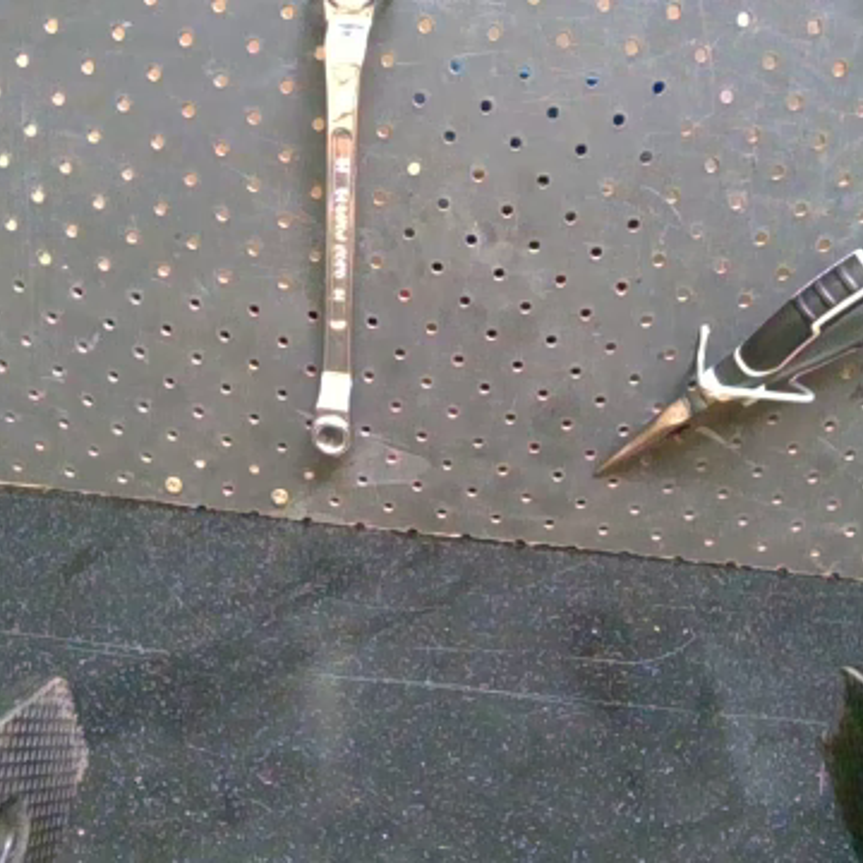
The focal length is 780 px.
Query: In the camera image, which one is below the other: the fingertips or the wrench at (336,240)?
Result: In the camera image, the fingertips are below the wrench at (336,240).
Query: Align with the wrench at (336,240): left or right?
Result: Left, judging by the image.
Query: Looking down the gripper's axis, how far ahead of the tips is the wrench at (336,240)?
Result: The wrench at (336,240): 245 mm.
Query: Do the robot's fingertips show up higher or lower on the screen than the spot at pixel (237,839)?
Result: The robot's fingertips are higher in the frame.
